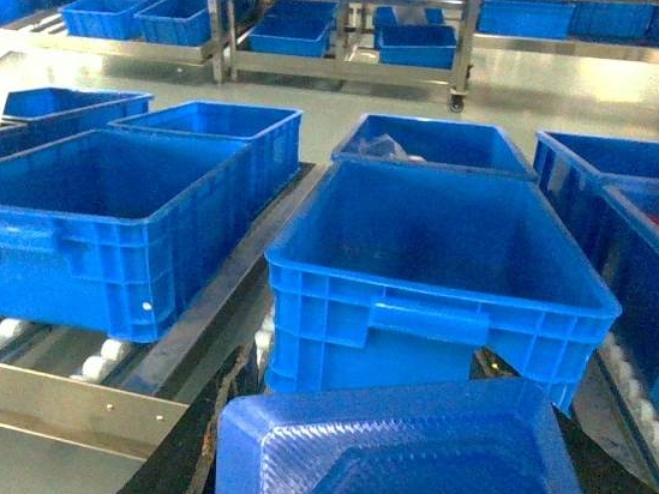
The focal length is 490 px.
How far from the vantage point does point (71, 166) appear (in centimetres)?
83.6

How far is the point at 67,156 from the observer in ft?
2.715

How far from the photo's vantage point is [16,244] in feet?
1.717

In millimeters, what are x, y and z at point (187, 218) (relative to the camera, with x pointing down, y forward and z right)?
(-36, 616, -181)

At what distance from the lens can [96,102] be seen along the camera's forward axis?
4.426 ft

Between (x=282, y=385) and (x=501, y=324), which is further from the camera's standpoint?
(x=282, y=385)

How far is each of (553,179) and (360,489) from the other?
1.075 metres

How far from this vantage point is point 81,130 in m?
1.064

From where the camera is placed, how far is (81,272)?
0.532 m

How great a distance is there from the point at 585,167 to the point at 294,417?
0.900 metres

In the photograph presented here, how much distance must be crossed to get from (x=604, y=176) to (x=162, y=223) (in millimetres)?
673

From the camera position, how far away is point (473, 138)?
1.196 m

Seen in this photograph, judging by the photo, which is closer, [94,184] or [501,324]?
[501,324]

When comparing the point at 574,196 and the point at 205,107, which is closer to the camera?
the point at 574,196

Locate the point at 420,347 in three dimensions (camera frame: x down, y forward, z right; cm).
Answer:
(9.3, 44.7, 8.3)

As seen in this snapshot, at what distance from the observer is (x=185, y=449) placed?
66mm

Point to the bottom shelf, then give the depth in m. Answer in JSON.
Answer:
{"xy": [36, 387], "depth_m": 0.502}

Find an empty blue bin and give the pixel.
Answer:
(432, 248)

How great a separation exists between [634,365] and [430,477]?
0.630m
